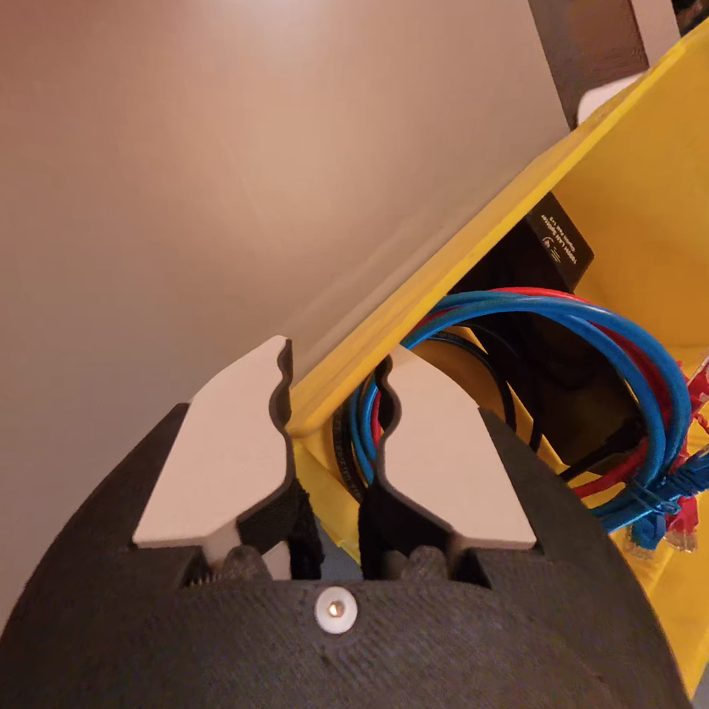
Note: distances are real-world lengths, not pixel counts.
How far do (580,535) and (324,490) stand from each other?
0.10m

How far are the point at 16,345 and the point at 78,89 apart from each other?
0.12 meters

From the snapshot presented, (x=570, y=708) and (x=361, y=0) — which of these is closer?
(x=570, y=708)

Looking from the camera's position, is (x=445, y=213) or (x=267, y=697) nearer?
(x=267, y=697)

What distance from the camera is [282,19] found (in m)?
0.20

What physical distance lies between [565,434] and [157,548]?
0.811 ft

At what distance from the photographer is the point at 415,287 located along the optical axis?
0.14 m

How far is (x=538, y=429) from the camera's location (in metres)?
0.24

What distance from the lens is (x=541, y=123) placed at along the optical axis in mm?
286

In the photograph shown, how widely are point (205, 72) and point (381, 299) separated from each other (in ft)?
0.49

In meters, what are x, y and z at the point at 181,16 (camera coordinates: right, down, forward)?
(-0.088, -0.170, 0.180)

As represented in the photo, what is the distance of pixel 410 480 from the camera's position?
0.241ft

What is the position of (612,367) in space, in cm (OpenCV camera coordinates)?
(13.4, 0.8, 19.3)

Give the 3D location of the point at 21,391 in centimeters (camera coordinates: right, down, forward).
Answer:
(-14.5, 1.6, 14.6)

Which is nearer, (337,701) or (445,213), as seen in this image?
(337,701)

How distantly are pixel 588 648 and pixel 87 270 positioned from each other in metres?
0.20

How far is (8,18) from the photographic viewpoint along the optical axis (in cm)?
15.0

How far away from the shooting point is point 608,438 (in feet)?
0.64

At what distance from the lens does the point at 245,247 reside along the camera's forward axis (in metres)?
0.19

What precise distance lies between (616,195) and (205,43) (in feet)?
0.86

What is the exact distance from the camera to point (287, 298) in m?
0.20
